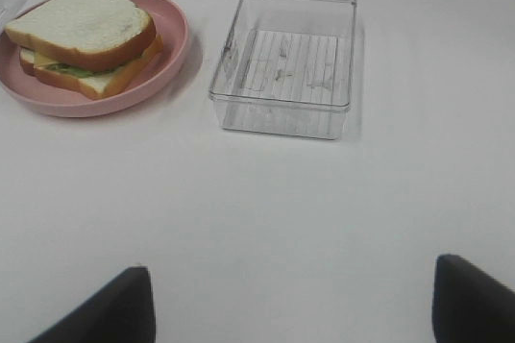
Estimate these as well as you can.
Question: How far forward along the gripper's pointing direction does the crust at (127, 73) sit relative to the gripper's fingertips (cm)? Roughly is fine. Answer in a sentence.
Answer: In the gripper's forward direction, the gap from the tips to the crust at (127, 73) measures 40 centimetres.

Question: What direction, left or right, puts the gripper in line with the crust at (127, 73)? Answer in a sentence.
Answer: With respect to the fingers, the crust at (127, 73) is located on the left.

